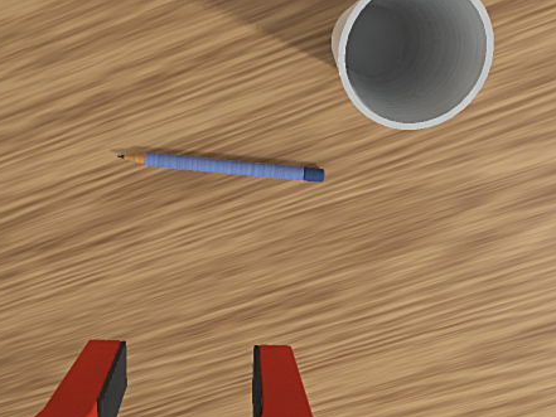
| point (x=479, y=302) camera distance | 440 mm |
| the pen at (x=227, y=166) z distance from camera | 392 mm |
| point (x=290, y=98) depth from viewpoint | 389 mm |
| lens-to-cup at (x=414, y=51) distance | 359 mm |
| point (x=191, y=408) behind point (x=318, y=62) (depth) | 80 mm |
| point (x=97, y=246) distance from viewpoint | 417 mm |
